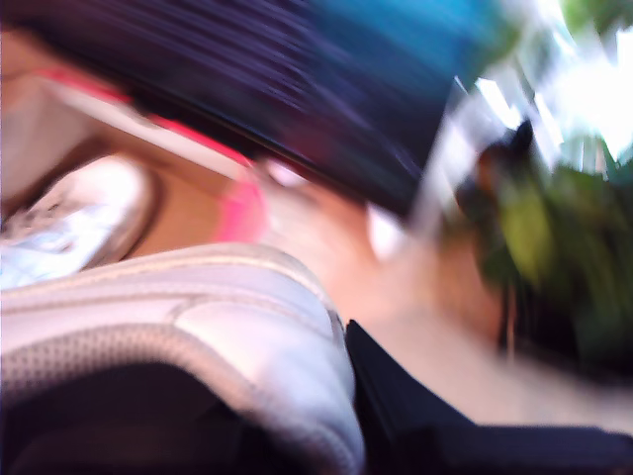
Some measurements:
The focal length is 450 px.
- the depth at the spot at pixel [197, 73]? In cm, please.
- 33.7cm.
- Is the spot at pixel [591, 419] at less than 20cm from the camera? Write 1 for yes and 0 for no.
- 0
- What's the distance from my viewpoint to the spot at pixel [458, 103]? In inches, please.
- 10.5in.
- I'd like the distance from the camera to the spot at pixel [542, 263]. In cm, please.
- 34.8cm.
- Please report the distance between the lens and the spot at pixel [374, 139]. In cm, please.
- 30.6cm.
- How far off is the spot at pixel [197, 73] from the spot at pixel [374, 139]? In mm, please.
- 143mm.
